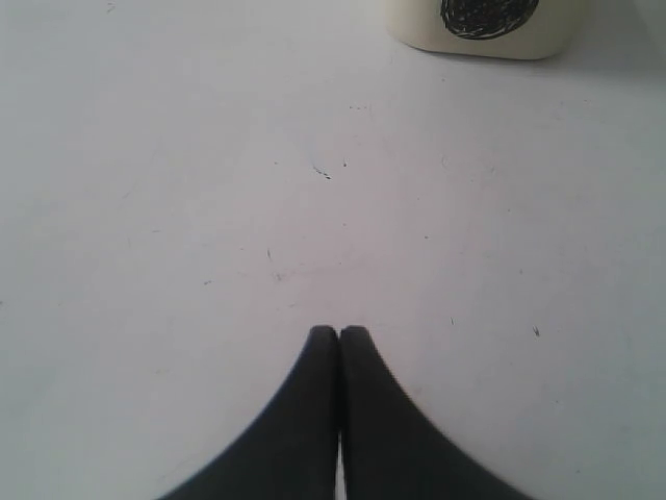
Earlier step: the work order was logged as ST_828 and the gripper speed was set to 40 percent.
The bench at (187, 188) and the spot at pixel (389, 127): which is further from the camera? The spot at pixel (389, 127)
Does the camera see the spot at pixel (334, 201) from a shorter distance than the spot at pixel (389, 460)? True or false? False
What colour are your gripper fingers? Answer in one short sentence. My gripper fingers are black.
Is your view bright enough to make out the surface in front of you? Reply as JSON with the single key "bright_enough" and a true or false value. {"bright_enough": true}
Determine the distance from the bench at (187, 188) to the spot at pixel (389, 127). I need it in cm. About 13.9cm
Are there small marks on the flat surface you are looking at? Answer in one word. Yes
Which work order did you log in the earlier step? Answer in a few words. Work order ST_828
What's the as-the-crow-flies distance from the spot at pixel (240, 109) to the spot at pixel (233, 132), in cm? About 2.5cm
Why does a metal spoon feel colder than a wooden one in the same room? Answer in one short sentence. Metal conducts heat away from your hand faster than wood does.
